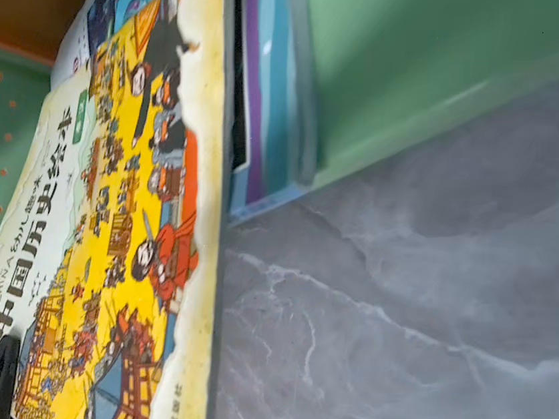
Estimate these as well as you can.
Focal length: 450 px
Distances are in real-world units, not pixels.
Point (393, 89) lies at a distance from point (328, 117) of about 1.8 cm.
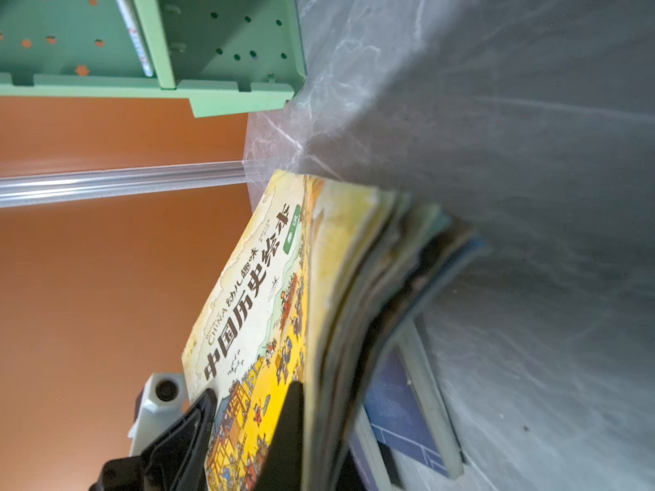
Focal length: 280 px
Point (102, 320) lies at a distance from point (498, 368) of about 71.7 cm.
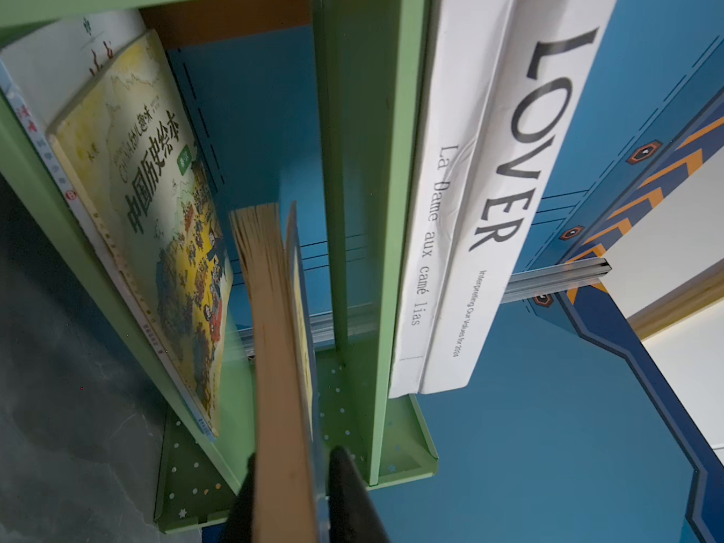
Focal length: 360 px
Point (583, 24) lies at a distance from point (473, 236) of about 9.0 cm.
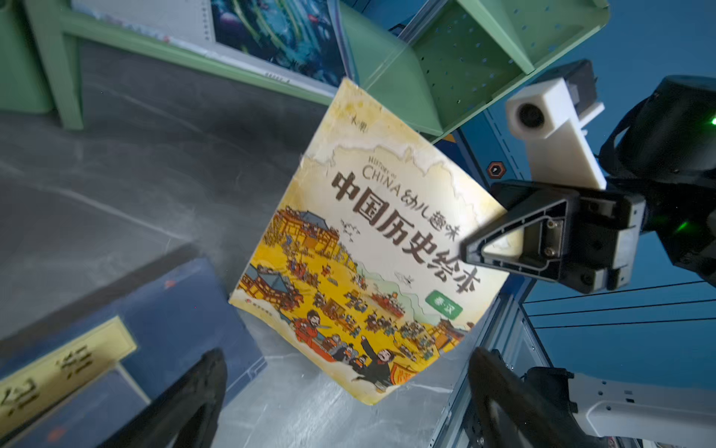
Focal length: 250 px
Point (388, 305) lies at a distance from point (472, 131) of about 62.3 cm.
